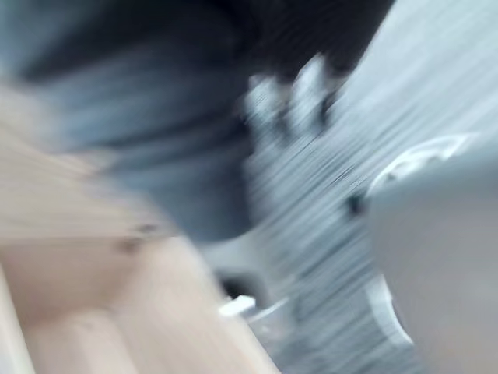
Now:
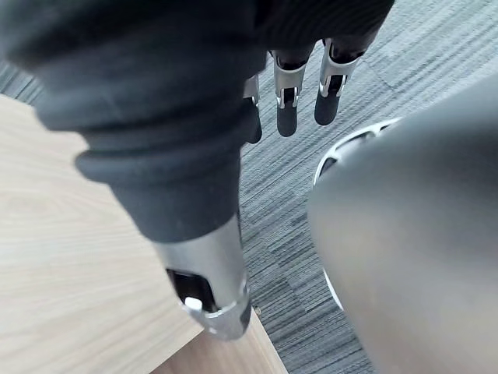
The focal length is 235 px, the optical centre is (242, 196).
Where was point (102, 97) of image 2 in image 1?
moved
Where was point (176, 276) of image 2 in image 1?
on the gripper
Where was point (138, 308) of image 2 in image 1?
out of view
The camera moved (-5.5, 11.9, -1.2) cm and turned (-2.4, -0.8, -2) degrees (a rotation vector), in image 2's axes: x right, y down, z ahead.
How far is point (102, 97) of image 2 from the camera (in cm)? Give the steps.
In image 1: it moved, so can't triangulate
Depth ≈ 3.8 cm
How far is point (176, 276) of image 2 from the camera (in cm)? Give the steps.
In image 1: it moves with the camera, so can't triangulate
Depth ≈ 6.2 cm
